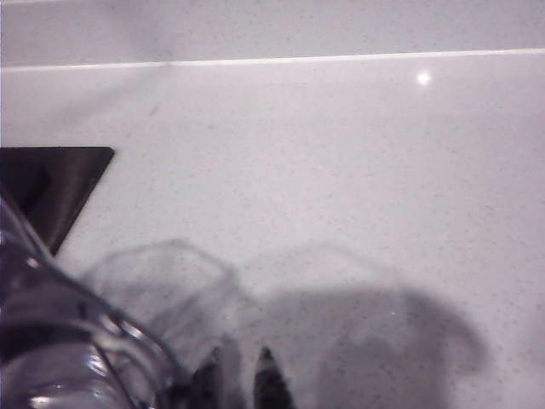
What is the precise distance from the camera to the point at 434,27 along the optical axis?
270 millimetres

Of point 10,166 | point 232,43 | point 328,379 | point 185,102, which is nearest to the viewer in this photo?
point 328,379

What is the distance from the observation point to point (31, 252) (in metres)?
0.189

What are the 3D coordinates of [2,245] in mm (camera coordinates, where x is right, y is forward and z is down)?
(-133, 187, 20)

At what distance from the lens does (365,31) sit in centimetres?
27.6

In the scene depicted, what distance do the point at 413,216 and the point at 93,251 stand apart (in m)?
0.151

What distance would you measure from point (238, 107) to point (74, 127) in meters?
0.109

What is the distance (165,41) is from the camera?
29.4 centimetres

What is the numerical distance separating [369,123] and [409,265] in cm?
10.4

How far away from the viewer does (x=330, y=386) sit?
13.3 cm

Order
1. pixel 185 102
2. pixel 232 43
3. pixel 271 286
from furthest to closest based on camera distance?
pixel 232 43 → pixel 185 102 → pixel 271 286

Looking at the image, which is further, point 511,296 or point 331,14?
point 331,14

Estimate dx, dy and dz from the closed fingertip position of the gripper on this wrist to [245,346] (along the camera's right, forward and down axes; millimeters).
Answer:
(-3, 49, 16)

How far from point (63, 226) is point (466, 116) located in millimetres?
230

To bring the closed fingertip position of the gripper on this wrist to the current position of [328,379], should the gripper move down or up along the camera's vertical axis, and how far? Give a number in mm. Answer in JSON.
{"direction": "down", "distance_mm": 24}

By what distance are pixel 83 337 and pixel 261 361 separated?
73mm

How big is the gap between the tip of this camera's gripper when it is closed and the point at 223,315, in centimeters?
6.0

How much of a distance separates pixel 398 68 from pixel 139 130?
0.184 m

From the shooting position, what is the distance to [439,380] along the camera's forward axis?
13.1 cm

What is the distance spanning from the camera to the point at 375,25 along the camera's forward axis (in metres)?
0.273

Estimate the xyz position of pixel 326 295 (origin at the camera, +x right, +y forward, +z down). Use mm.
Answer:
(20, 157, 37)

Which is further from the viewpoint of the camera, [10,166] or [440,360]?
[10,166]

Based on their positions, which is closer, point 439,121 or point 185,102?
point 439,121

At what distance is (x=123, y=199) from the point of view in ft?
0.675

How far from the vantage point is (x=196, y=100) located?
0.269m

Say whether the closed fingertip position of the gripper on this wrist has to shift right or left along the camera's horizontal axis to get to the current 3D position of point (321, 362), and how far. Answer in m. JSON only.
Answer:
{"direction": "right", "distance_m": 0.025}

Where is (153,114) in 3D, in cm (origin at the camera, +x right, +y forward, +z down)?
(-8.3, 26.1, -6.0)
